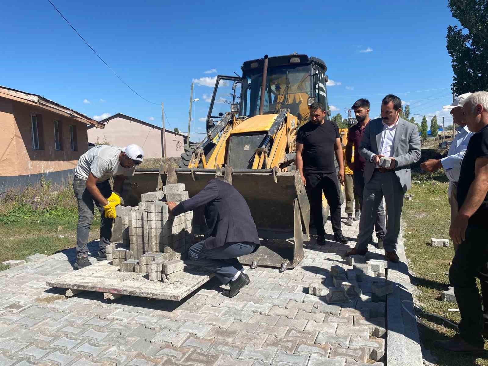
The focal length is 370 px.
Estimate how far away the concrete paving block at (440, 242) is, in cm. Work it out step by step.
Endpoints: (430, 242), (449, 243)
True size ≈ 31.5 cm
Size in the image = √((449 - 430)² + (243 - 242)²) = 19 px
Depth = focal length × true size / size in the image = 370 × 31.5 / 19 = 613.4 cm
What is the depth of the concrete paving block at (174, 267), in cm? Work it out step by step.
Endpoints: (162, 269), (183, 263)
True size ≈ 25.3 cm
Size in the image = √((183 - 162)² + (269 - 263)²) = 22 px
Depth = focal length × true size / size in the image = 370 × 25.3 / 22 = 425.5 cm
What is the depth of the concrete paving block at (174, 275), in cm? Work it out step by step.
Endpoints: (167, 279), (184, 274)
True size ≈ 21.1 cm
Size in the image = √((184 - 167)² + (279 - 274)²) = 18 px
Depth = focal length × true size / size in the image = 370 × 21.1 / 18 = 433.7 cm
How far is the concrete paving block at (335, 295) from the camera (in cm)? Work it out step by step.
Endpoints: (325, 298), (348, 298)
True size ≈ 24.6 cm
Size in the image = 348 - 325 = 23 px
Depth = focal length × true size / size in the image = 370 × 24.6 / 23 = 395.7 cm
